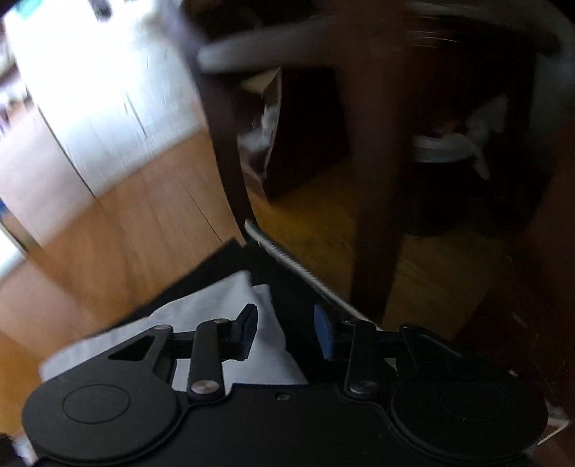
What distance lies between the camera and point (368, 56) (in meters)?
0.11

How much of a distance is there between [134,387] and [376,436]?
0.177 feet

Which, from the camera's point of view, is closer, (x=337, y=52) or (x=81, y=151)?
(x=337, y=52)

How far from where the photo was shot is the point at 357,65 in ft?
0.40

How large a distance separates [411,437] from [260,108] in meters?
0.94

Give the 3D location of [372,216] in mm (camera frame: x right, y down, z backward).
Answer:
(68, -26, -195)

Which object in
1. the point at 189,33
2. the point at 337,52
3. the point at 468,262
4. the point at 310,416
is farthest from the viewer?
the point at 468,262

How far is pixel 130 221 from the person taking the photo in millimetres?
824

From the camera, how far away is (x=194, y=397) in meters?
0.05

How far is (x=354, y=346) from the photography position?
0.244 ft

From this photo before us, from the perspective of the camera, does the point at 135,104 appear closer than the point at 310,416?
No

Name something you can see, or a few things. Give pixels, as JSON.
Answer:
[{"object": "white cloth", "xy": [215, 308]}, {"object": "black cloth", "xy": [298, 305]}]

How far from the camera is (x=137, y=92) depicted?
0.92m

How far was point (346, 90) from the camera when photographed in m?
0.14

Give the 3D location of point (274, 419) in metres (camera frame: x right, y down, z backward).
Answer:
(-0.002, 0.034, -0.046)

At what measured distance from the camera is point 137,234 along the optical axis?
0.77 meters

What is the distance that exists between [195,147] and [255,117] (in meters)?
0.40

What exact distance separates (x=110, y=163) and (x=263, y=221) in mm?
921
